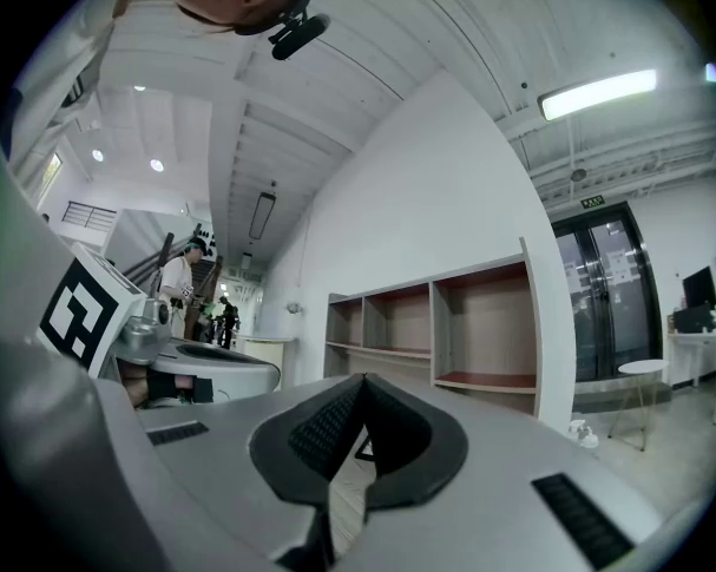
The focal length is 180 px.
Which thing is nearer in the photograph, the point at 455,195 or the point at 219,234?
the point at 455,195

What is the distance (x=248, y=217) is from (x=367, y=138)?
2326 millimetres

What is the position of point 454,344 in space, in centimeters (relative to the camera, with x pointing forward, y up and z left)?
(50.7, -19.0, -30.8)

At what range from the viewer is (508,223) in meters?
0.434

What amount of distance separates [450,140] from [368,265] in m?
0.776

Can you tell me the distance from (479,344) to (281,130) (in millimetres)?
2264

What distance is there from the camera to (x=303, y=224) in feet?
7.646

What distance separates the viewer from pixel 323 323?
4.143 feet

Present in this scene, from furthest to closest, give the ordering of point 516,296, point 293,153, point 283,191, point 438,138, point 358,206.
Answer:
point 283,191 → point 293,153 → point 358,206 → point 438,138 → point 516,296

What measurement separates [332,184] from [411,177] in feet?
4.117

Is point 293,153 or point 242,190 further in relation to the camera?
point 242,190

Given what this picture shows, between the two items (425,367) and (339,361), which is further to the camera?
(339,361)

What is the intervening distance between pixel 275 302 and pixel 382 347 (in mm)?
2467

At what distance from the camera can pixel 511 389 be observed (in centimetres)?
26.5

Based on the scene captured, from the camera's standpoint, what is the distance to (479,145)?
0.528 metres

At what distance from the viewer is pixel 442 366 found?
17.80 inches

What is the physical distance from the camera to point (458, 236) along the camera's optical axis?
575mm

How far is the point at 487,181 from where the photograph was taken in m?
0.499

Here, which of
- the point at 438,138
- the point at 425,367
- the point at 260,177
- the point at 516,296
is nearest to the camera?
the point at 516,296

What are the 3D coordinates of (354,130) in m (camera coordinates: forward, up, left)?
(1.374, 1.490, 0.047)

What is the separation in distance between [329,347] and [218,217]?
2900mm

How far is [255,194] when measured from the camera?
2.173m

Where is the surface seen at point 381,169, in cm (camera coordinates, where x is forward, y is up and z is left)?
(107.2, 79.7, -15.5)
